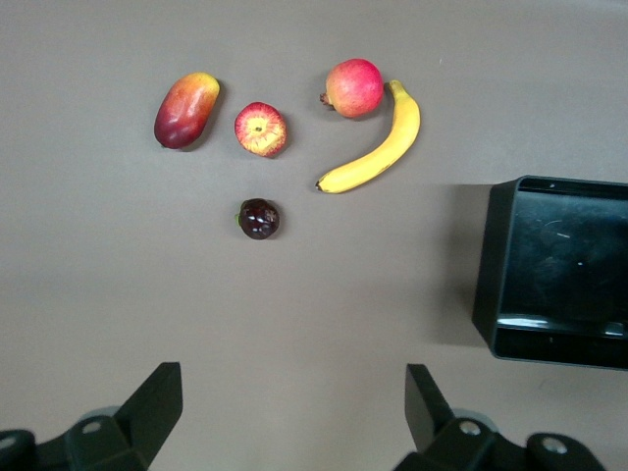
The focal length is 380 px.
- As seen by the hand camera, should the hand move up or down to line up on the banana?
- up
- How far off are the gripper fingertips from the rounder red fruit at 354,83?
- 43.0 centimetres
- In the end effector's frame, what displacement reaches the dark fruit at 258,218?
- 7.4 centimetres left, 5.9 centimetres up and 38.6 centimetres forward
